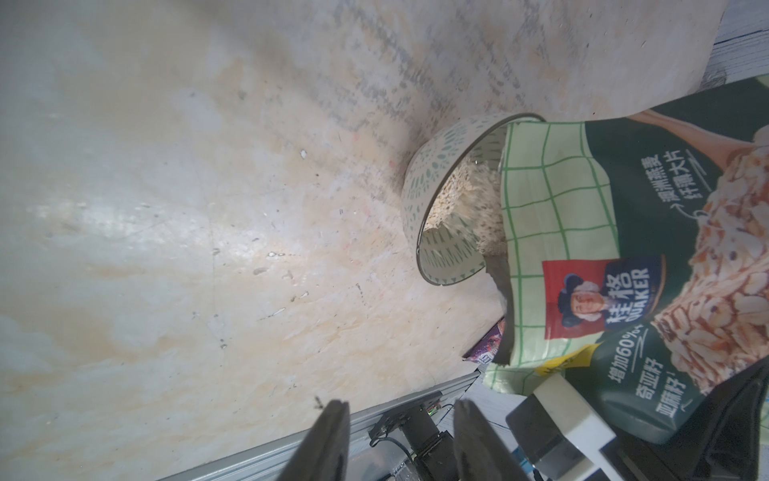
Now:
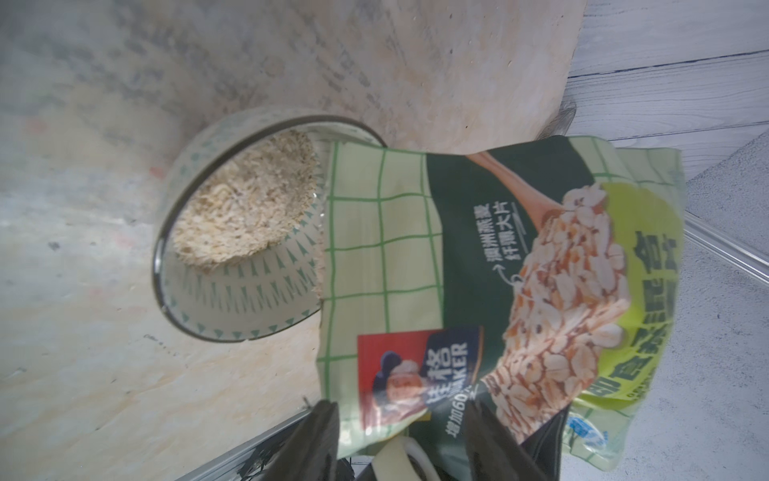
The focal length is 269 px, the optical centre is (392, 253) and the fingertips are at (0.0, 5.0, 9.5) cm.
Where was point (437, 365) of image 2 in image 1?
[617, 286]
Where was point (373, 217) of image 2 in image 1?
[540, 180]
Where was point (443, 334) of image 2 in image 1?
[621, 262]
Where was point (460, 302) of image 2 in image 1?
[635, 237]
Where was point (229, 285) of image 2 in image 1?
[425, 248]
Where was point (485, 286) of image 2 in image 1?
[662, 223]
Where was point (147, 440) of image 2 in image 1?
[335, 373]
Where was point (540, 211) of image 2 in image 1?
[724, 151]
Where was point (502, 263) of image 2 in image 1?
[680, 202]
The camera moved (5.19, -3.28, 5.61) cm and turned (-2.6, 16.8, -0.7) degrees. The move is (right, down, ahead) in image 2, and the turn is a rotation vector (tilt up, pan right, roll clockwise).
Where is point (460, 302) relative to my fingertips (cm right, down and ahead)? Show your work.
In image 1: (635, 237)
Lens distortion: small
With the camera's turn undone = (635, 237) rotated by (2.6, -16.8, 0.7) degrees = (520, 231)
Parallax in y = 231 - 302 = -71 px
Pixels from centre = 231 - 253 = -22 px
Depth = (focal length * move down - pixels from centre * move ahead) / parallax = (269 * (-3.28) - (-22) * 5.61) / (-71) = (-882.32 - (-123.42)) / (-71) = -758.9 / (-71) = 10.7 cm
Right of the camera = (x - centre x) * depth / focal length = (460 - 392) * 10.7 / 269 = 2.7 cm
Down from the camera = (y - centre y) * depth / focal length = (302 - 253) * 10.7 / 269 = 1.9 cm
Offset = (right, down, depth) - fingertips = (2.7, 1.9, 10.7) - (0.0, 5.0, 9.5) = (2.7, -3.1, 1.2) cm
Would the fingertips close on that exact spot? no
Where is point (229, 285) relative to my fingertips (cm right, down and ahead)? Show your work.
In image 1: (425, 248)
Lens distortion: small
With the camera's turn undone = (425, 248) rotated by (2.6, -16.8, 0.7) degrees = (346, 236)
Parallax in x = 346 - 229 = 117 px
Pixels from centre = 346 - 392 = -46 px
Depth = (focal length * move right - pixels from centre * move ahead) / parallax = (269 * 5.19 - (-46) * 5.61) / 117 = (1396.11 - (-258.06)) / 117 = 1654.17 / 117 = 14.1 cm
Right of the camera = (x - centre x) * depth / focal length = (229 - 392) * 14.1 / 269 = -8.5 cm
Down from the camera = (y - centre y) * depth / focal length = (285 - 253) * 14.1 / 269 = 1.7 cm
Offset = (right, down, depth) - fingertips = (-8.5, 1.7, 14.1) - (0.0, 5.0, 9.5) = (-8.5, -3.3, 4.6) cm
Would the fingertips close on that exact spot? no
